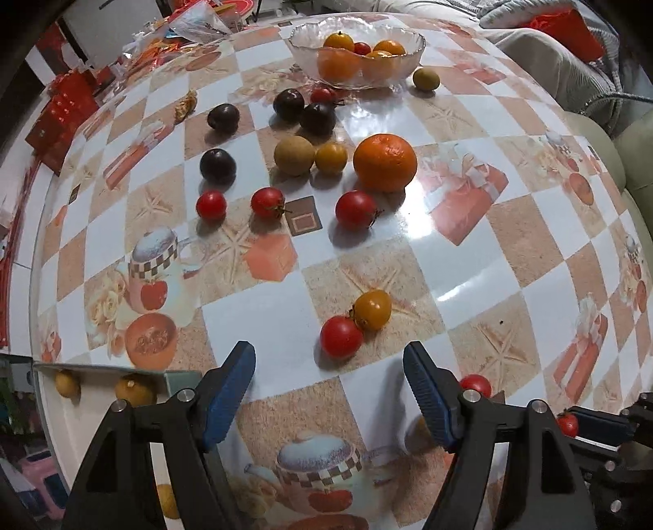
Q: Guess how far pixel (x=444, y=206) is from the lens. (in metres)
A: 0.152
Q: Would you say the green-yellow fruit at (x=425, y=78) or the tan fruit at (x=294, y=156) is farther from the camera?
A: green-yellow fruit
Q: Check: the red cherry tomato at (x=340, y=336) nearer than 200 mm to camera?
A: yes
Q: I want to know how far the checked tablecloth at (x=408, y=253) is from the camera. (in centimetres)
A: 14.5
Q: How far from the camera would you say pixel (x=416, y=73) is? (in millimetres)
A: 169
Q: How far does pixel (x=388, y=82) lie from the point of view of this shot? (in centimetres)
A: 17.0
